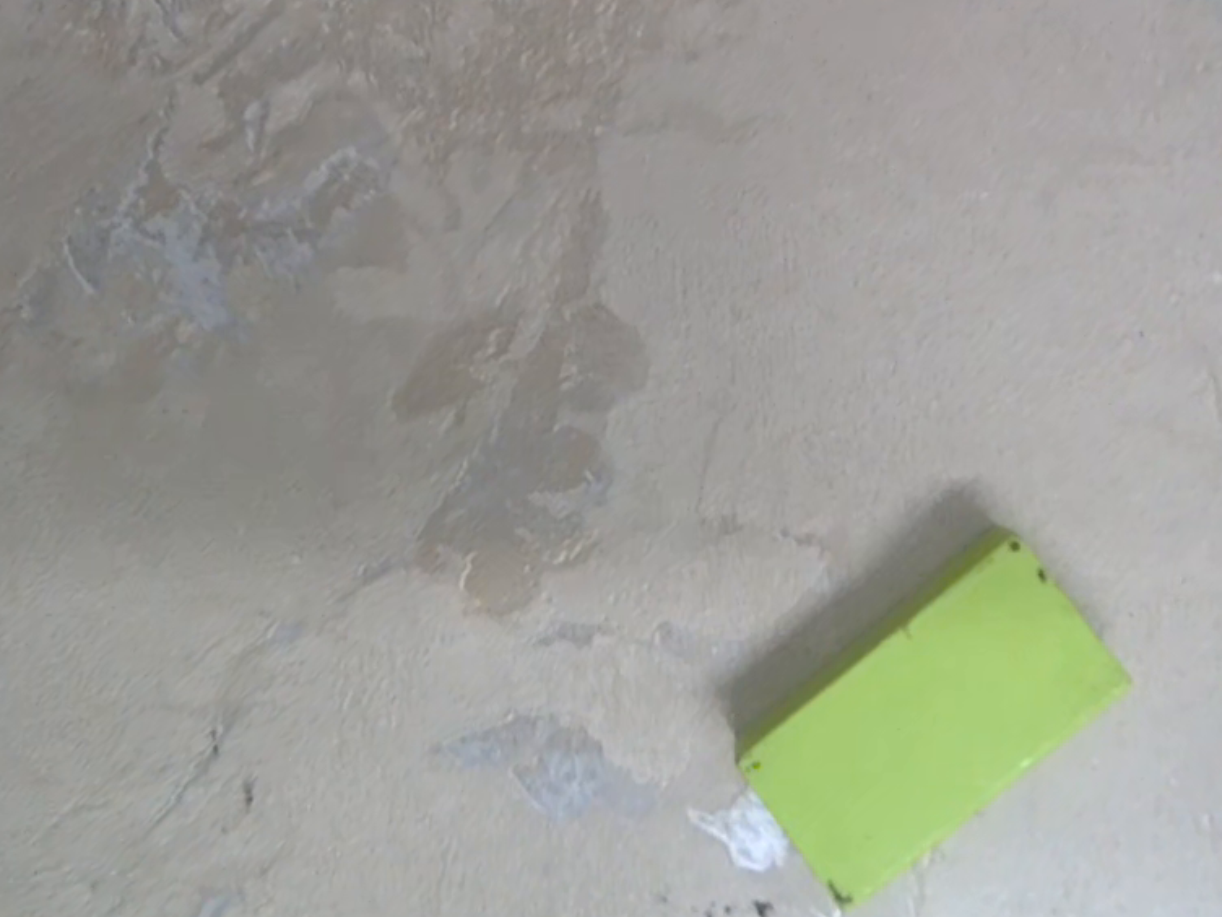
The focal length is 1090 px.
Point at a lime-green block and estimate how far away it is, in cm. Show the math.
Pixel: (982, 675)
Endpoints: (786, 832), (1070, 601)
Apparent size = √((1070 - 786)² + (832 - 601)²) = 366 px
Actual size ≈ 6.0 cm
Depth = focal length × actual size / apparent size = 1090 × 6.0 / 366 = 17.9 cm
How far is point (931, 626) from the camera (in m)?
0.183
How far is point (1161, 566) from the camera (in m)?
0.194
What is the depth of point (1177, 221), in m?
0.197
